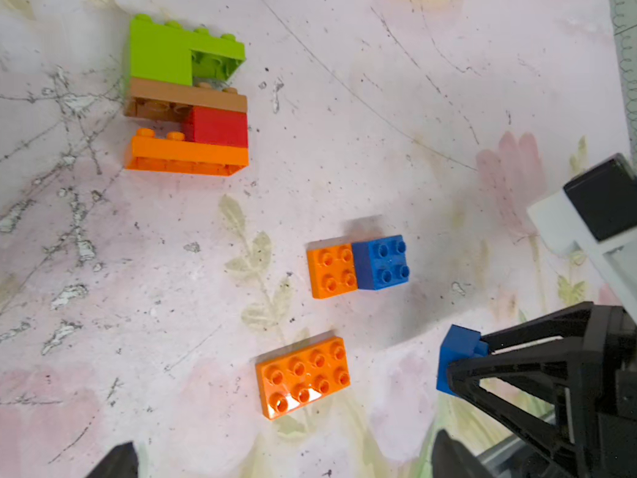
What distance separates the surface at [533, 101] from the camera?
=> 17.7 inches
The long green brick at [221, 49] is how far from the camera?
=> 8.9 inches
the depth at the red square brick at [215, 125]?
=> 8.7 inches
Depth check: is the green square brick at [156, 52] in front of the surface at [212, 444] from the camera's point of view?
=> Yes
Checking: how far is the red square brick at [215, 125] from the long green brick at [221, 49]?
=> 1.6 inches
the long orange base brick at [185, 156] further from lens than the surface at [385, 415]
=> No
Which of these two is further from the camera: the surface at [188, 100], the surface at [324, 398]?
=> The surface at [324, 398]
